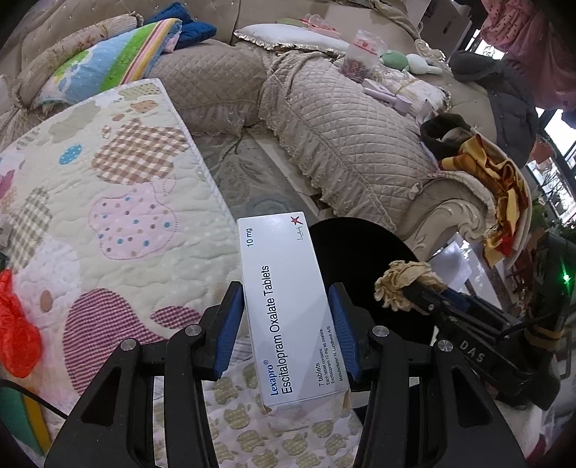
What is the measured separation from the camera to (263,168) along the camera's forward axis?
951mm

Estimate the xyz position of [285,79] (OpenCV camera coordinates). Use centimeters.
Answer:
(-1.1, -68.2, 83.1)

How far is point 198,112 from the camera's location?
83.0 centimetres

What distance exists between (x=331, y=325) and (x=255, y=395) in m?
0.087

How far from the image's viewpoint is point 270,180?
924 mm

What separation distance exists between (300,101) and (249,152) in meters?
0.330

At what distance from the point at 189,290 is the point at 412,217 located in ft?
2.052

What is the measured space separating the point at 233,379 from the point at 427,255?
662mm

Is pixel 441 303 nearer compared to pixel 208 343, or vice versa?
pixel 208 343

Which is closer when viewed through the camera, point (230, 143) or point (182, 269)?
point (182, 269)

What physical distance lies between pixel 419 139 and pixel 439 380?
0.822 metres

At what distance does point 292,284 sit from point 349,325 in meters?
0.041

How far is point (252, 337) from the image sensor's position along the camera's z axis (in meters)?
0.100

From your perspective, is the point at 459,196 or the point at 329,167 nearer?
the point at 459,196

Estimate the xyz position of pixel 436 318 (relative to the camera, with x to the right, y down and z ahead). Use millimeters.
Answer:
(109, 62, 131)

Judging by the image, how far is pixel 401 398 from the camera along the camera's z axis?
45 mm

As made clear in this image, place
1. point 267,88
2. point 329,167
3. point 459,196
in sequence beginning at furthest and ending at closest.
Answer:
point 267,88 > point 329,167 > point 459,196

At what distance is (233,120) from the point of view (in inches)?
37.60

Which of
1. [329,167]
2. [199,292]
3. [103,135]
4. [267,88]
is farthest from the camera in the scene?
[267,88]

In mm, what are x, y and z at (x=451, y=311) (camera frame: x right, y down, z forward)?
(117, 55, 124)

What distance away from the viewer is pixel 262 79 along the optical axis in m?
0.858

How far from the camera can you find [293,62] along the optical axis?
0.813 meters

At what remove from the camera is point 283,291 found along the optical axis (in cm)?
11.4
